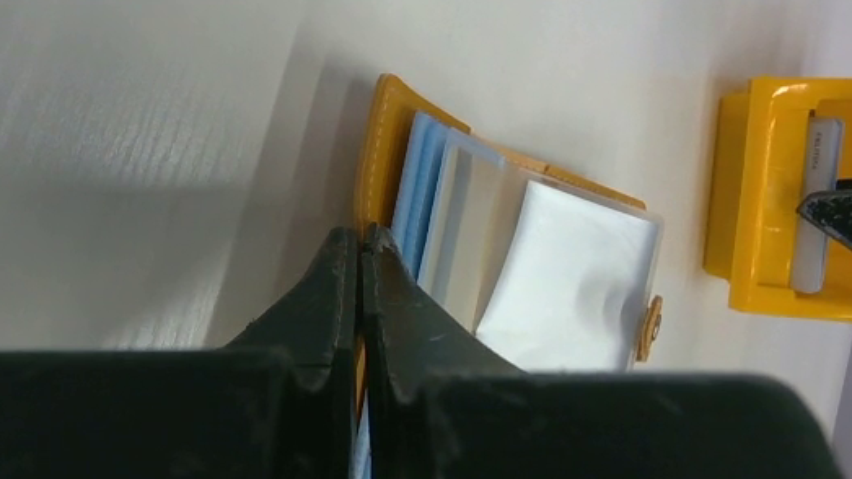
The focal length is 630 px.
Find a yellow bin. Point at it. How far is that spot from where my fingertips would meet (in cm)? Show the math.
Where the fingertips would meet: at (358, 239), depth ~ 14.9 cm
Yellow bin: at (761, 132), depth ~ 31.5 cm
Forward = object depth - fingertip depth = 31.5 - 14.9 = 16.6 cm
Right of the fingertips ~ 20.5 cm
Down from the fingertips ~ -3.2 cm
Straight-line distance = sqrt(forward**2 + right**2 + down**2) = sqrt(16.6**2 + 20.5**2 + (-3.2)**2) = 26.6 cm
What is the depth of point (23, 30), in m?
0.124
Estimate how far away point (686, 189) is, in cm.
33.5
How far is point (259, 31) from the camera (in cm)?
15.7
